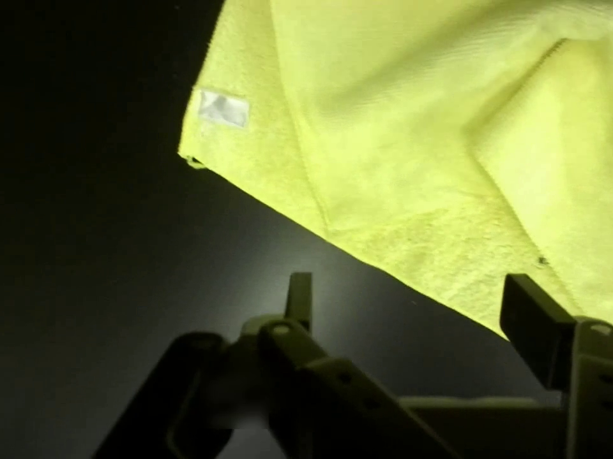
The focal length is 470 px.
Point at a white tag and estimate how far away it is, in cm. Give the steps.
Pixel: (223, 109)
Endpoints: (200, 103), (247, 115)
Size in the image = sqrt((247 - 200)^2 + (115 - 103)^2) = 49 px
Physical size: about 3.2 cm
Depth = focal length * physical size / size in the image = 470 * 3.2 / 49 = 30.7 cm
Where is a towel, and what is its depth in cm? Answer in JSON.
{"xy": [484, 138], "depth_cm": 25.8}
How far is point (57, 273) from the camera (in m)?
0.371
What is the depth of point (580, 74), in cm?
23.5
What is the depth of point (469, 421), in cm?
9.1
